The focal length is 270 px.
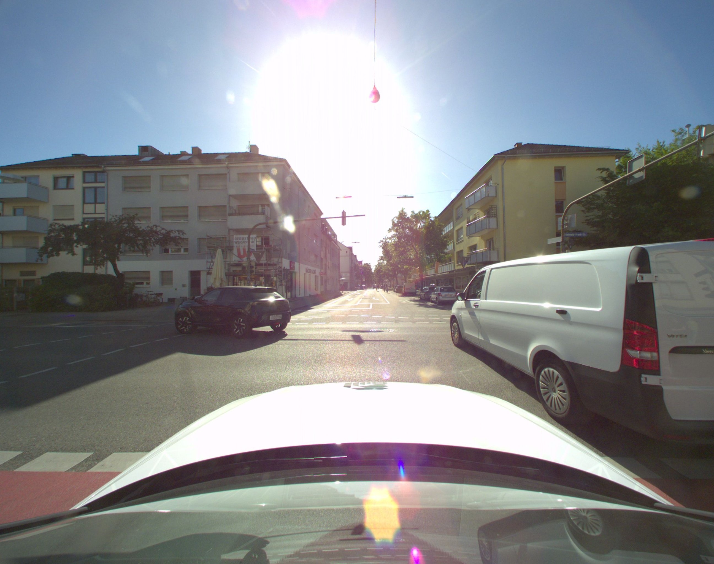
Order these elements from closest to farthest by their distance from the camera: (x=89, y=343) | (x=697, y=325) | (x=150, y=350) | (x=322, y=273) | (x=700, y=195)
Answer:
(x=697, y=325) < (x=150, y=350) < (x=89, y=343) < (x=700, y=195) < (x=322, y=273)

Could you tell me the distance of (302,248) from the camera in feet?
97.1

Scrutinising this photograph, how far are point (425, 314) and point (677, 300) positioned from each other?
1227 centimetres

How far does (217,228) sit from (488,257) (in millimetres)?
23558

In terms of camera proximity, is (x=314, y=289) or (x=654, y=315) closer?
(x=654, y=315)

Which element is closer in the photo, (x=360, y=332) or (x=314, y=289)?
(x=360, y=332)

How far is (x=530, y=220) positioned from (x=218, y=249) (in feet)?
84.1

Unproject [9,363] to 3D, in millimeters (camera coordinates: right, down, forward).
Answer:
(-7336, 1717, 5560)

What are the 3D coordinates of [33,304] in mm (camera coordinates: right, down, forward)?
(-19958, 1425, 16242)

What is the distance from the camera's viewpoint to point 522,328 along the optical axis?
347 centimetres

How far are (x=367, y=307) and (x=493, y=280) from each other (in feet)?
47.1

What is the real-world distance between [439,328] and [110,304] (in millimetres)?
19838

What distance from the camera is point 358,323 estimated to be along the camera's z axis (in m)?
10.4

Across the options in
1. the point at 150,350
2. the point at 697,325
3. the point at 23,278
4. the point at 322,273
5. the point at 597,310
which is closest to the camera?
the point at 697,325

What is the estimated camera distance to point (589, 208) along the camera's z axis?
18.3 m

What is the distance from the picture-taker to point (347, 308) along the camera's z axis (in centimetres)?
1857

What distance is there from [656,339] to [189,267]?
27468mm

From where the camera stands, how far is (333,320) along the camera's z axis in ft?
39.3

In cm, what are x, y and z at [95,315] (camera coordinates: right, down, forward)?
(-1489, 195, 1493)

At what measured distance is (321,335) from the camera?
7835 mm

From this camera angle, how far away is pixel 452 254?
40.1 m

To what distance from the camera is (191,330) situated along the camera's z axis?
345 inches
